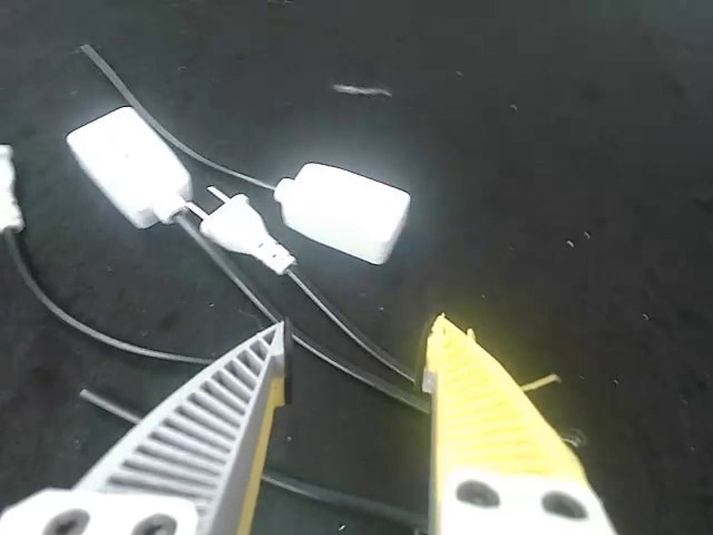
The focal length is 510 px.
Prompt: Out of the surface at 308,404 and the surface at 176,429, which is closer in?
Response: surface at 176,429

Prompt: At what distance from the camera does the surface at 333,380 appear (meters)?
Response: 0.195

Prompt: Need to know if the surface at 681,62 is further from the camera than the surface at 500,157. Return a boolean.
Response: true

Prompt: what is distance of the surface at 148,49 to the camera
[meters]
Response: 0.280

